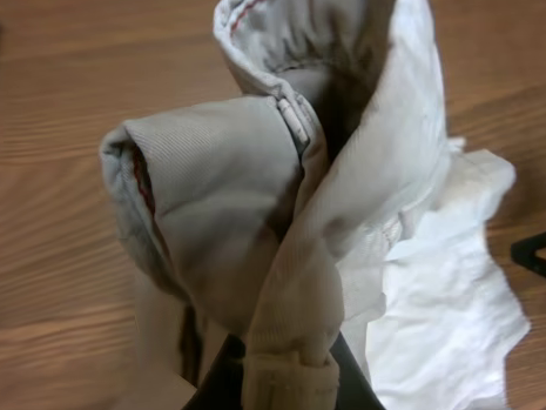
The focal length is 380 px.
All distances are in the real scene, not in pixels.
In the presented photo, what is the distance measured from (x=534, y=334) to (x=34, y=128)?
46.8 cm

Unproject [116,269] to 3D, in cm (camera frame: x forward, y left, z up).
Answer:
(31.0, 12.5, -5.2)

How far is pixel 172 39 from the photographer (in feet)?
1.09

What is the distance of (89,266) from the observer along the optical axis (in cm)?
30.9

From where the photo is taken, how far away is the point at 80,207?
31.2cm

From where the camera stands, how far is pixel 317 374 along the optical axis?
0.07m

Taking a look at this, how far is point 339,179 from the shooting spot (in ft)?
0.33

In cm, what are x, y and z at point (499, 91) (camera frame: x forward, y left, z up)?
(35.3, -21.6, 10.9)

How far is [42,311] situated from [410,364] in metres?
0.30

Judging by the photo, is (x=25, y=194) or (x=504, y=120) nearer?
(x=25, y=194)

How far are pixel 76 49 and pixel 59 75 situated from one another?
0.086 ft

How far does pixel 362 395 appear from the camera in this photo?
0.06 meters

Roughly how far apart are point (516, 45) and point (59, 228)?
1.461 ft

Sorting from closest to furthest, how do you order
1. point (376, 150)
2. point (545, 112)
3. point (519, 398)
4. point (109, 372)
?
1. point (376, 150)
2. point (109, 372)
3. point (519, 398)
4. point (545, 112)

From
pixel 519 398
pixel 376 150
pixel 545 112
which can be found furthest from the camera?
pixel 545 112

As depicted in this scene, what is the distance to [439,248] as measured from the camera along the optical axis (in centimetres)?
33.2

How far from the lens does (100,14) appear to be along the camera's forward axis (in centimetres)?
32.8

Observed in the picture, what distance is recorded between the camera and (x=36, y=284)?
0.30 meters

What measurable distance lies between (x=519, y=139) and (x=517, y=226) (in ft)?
0.27

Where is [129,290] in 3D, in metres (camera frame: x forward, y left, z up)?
(0.310, 0.115, -0.069)

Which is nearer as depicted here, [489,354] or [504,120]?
[489,354]

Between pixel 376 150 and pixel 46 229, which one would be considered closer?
pixel 376 150

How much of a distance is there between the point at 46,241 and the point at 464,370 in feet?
1.18
